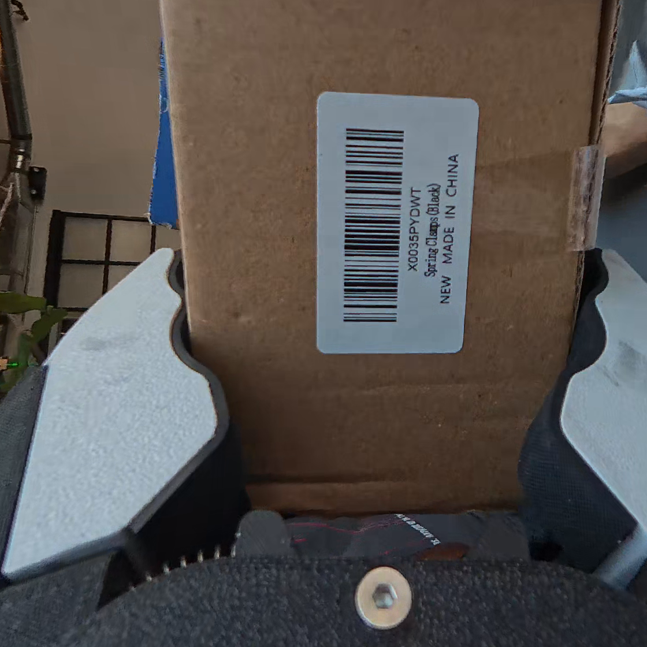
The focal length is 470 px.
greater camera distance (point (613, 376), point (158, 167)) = point (158, 167)
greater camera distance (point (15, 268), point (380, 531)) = point (15, 268)
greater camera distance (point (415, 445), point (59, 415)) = point (415, 445)
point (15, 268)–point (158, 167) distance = 468.6 centimeters
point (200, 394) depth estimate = 8.3 centimeters
